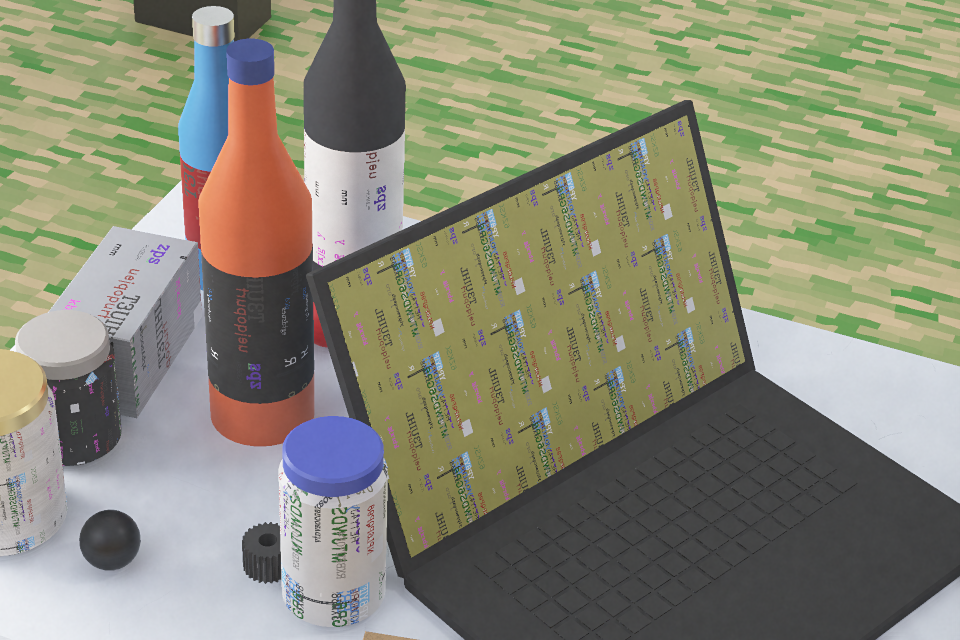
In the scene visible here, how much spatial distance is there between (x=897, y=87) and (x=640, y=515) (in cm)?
243.4

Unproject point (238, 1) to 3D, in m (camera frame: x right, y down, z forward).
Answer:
(-0.451, -0.595, 3.501)

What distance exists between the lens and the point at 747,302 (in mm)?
2984

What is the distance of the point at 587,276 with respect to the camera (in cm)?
130.9

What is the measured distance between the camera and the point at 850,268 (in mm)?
3071

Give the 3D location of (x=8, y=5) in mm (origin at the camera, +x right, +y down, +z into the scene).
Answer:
(-919, -613, 3654)

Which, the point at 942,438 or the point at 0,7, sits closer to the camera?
the point at 942,438

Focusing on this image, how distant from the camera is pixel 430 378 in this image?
1.231 m

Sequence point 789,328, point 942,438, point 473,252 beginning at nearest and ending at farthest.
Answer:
point 473,252 → point 942,438 → point 789,328

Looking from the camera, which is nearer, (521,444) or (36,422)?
(36,422)

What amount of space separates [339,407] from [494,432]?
161 millimetres

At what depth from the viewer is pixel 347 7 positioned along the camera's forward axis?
133.6cm

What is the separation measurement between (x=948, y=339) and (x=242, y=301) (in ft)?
6.196

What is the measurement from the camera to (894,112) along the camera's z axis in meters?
3.477

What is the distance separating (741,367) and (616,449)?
13.6 centimetres

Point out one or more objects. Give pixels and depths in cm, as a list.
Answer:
- ball (110, 540): 121.4 cm
- jar (333, 521): 114.4 cm

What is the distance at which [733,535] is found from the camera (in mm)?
1273

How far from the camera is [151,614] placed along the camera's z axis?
1210 millimetres
